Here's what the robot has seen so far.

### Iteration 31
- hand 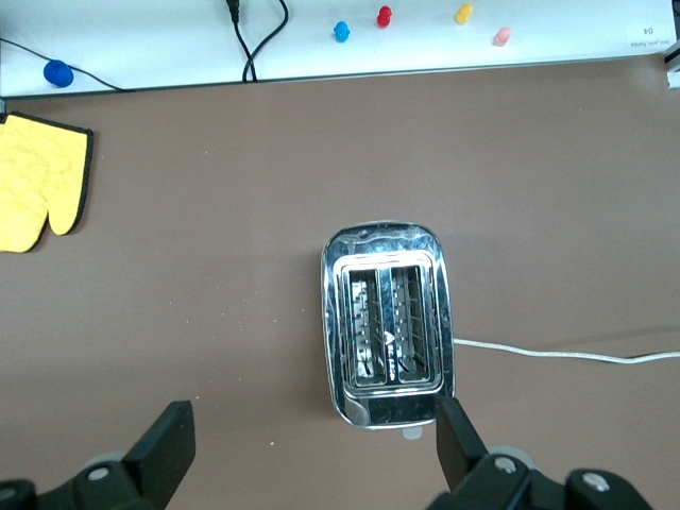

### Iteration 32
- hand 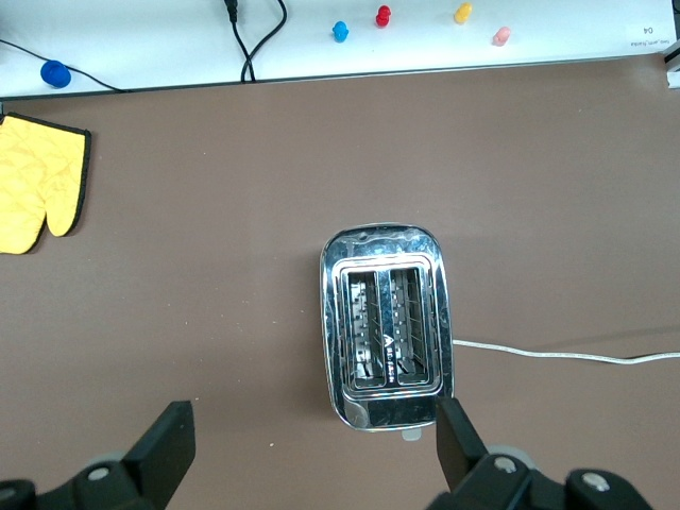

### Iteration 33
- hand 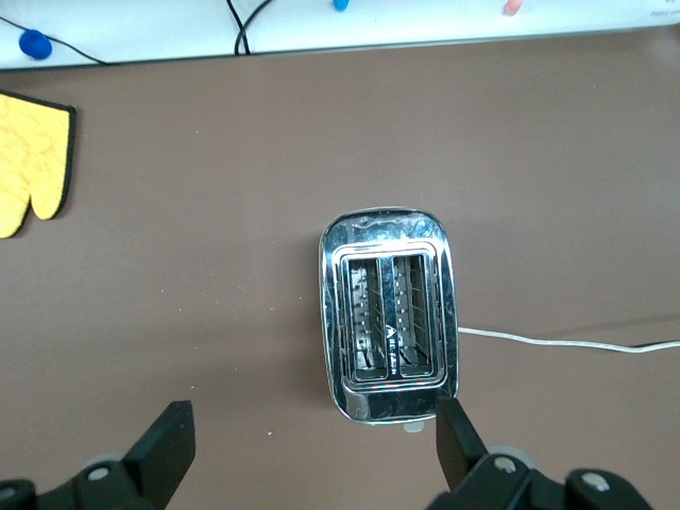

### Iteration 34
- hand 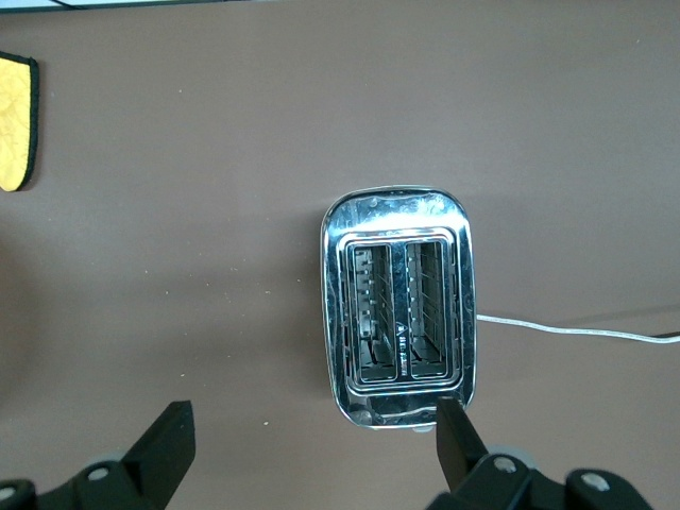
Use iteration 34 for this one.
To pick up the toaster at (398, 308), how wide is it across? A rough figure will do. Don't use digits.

Fifteen centimetres

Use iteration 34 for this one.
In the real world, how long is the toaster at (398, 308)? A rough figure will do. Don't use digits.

Twenty-five centimetres

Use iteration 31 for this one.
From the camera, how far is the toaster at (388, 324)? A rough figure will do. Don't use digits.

Forty-nine centimetres

